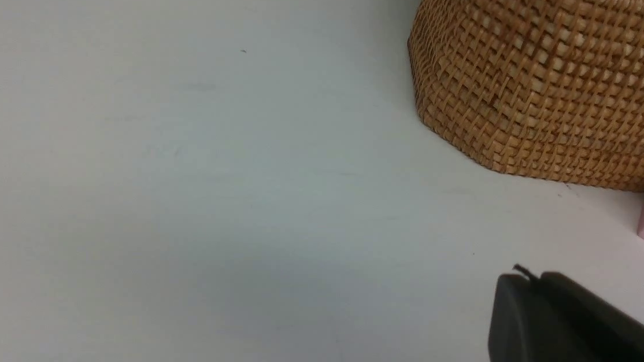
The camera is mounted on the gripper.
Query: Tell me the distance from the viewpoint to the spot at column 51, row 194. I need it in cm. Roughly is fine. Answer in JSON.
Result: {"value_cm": 25}
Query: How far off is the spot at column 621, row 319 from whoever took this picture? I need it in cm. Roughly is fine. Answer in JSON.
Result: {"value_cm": 9}
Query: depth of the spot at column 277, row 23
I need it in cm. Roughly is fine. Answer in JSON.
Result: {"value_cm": 39}
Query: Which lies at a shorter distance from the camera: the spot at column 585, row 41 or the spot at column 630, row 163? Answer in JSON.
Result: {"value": "spot at column 585, row 41"}
